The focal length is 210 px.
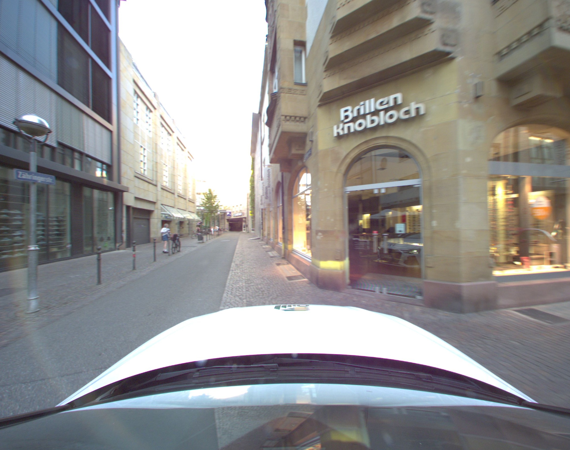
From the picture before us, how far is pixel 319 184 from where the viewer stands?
497 cm

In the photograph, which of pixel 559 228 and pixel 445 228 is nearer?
pixel 445 228

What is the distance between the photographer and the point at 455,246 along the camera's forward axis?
3593 millimetres

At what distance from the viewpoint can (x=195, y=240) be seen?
25.1 m

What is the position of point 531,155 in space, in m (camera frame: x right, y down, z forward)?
(6.48, -1.81, 5.70)

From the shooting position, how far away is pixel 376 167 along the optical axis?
6.32 meters

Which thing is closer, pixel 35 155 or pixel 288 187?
pixel 35 155

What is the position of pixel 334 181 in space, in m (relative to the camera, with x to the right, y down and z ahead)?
(1.03, -0.93, 4.80)

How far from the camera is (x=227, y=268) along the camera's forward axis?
7.63 metres

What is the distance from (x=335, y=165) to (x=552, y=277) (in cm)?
475

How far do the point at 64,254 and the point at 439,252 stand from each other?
15.1 m

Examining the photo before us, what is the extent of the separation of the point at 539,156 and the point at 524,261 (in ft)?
10.7

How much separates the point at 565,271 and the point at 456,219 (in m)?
3.05

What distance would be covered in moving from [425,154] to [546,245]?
4120mm

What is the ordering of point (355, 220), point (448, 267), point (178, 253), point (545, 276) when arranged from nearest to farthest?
point (448, 267) < point (545, 276) < point (178, 253) < point (355, 220)

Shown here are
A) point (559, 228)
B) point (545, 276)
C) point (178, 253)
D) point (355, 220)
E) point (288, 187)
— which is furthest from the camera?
point (355, 220)

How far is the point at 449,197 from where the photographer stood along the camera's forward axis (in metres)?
3.64

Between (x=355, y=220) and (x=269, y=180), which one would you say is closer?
(x=269, y=180)

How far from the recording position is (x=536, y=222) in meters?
5.72

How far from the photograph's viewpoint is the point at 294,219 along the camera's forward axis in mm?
8797

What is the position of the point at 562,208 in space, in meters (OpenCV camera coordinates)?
(6.59, -0.36, 5.14)

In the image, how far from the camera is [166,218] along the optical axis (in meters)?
23.9

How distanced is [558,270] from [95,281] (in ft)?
37.1
